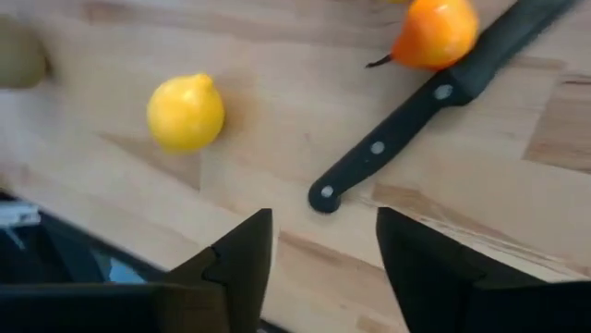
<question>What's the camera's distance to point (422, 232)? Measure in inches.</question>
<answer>Roughly 3.3 inches.</answer>
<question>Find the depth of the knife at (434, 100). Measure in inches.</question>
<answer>Its depth is about 5.4 inches.</answer>
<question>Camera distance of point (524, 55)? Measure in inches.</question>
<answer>Depth: 5.0 inches.</answer>
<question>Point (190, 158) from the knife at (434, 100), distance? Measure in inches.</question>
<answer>Straight line: 6.8 inches.</answer>
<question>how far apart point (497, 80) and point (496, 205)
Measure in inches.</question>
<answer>About 2.5 inches.</answer>
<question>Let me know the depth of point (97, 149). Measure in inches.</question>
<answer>About 10.8 inches.</answer>
